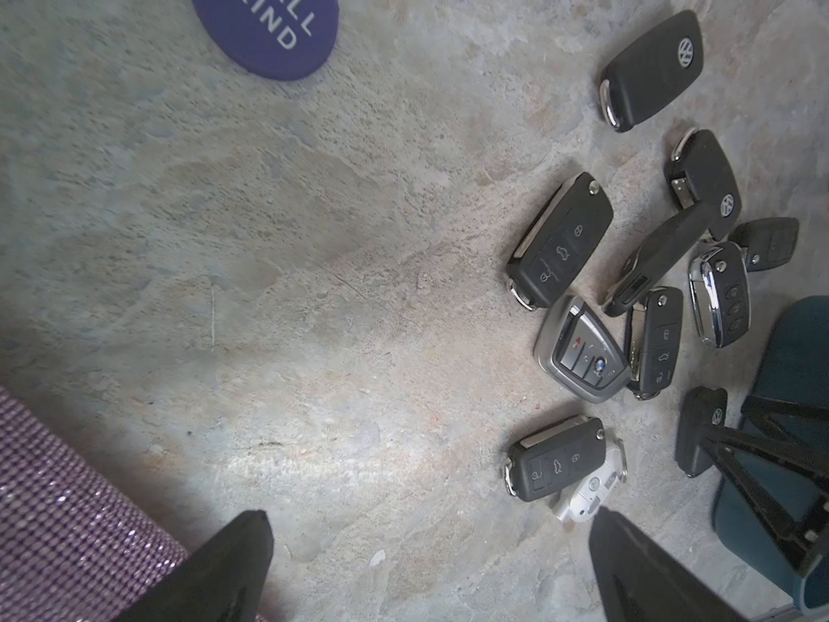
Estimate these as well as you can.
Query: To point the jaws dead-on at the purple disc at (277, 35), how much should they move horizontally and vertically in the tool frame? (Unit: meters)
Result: left: 0.053 meters / up: 0.117 meters
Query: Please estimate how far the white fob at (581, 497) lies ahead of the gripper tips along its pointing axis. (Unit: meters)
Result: about 0.085 meters
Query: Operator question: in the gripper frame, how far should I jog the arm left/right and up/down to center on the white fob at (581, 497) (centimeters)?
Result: right: 9.3 centimeters / down: 10.0 centimeters
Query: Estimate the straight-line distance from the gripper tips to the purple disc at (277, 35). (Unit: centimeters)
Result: about 15.5 centimeters
